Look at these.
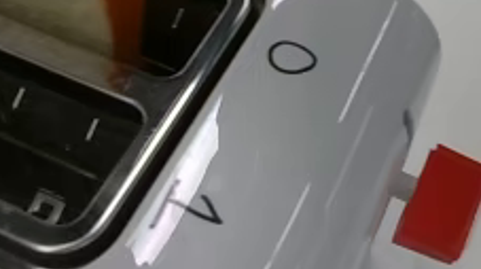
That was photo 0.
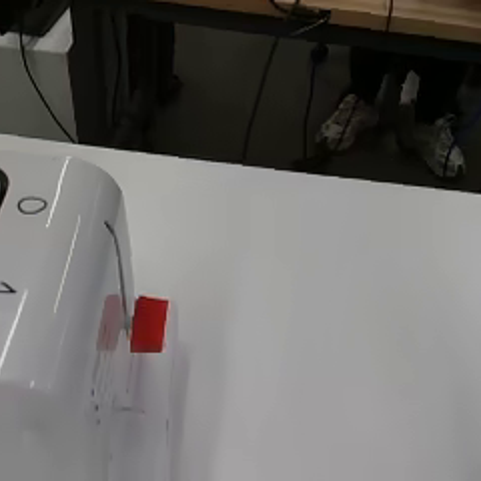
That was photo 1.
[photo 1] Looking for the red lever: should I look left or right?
left
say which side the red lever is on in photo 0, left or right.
right
